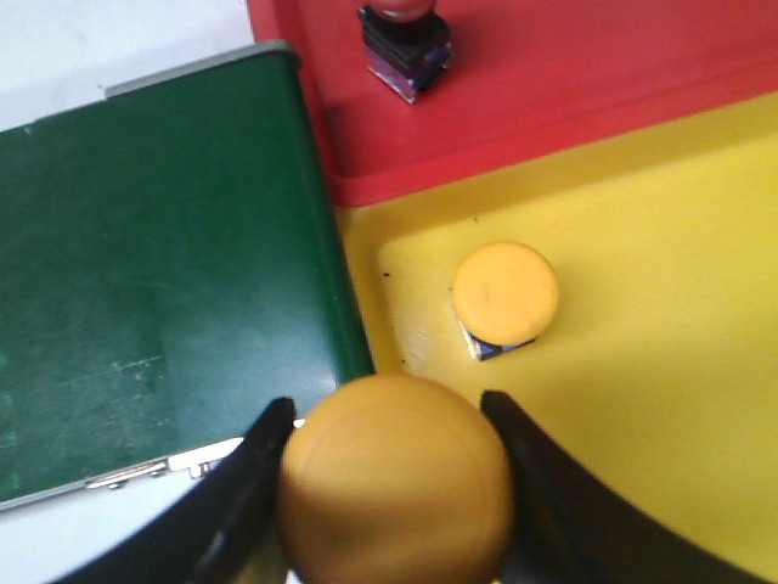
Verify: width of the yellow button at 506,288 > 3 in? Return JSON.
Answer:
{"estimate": false}
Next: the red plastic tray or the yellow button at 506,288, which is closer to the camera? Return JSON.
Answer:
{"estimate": "yellow button"}
